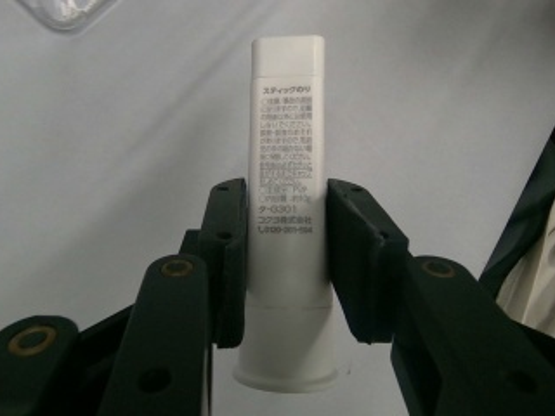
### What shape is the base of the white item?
Round and flared

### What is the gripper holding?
It is holding a white glue stick between its two black fingers.

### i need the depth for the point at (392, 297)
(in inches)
About 3 inches.

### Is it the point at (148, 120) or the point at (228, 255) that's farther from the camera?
Looks like the point at (148, 120).

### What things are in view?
A white glue stick with Japanese text, black gripper fingers, part of a clear plastic item at the top left, and a partly visible black and whitish object at the right edge, all over a pale surface.

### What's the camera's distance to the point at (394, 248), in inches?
Roughly 3 inches from the viewpoint.

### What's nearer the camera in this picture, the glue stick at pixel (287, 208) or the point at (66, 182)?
The glue stick at pixel (287, 208) is closer.

